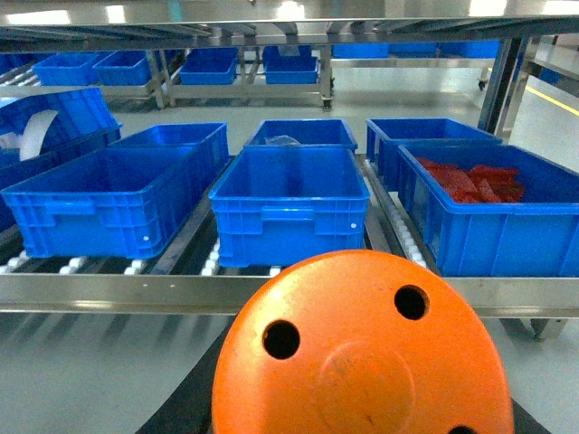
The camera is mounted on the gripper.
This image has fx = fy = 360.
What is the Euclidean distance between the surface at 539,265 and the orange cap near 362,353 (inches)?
33 in
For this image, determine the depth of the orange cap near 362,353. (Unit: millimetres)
73 mm
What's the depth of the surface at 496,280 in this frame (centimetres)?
71 cm
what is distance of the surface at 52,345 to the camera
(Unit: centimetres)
105 cm
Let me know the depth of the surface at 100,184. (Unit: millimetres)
1124 mm
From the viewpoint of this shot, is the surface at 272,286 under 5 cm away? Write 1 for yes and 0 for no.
0
